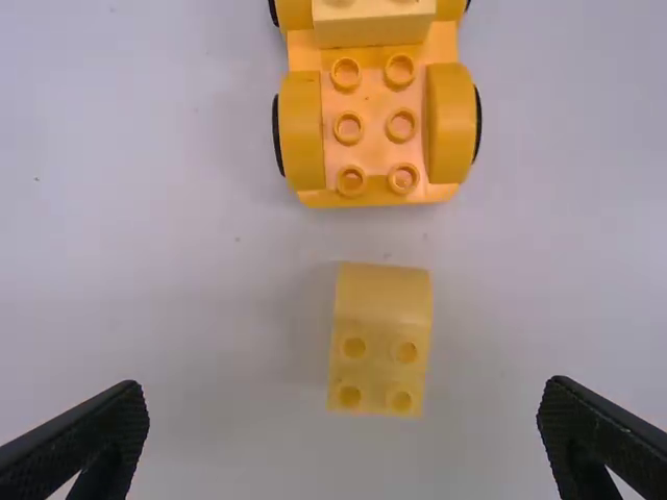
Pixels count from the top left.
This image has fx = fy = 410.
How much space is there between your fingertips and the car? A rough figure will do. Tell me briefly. 8 cm.
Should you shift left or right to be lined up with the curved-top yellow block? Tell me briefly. My answer: right.
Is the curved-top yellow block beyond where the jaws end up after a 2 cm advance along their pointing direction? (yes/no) Yes
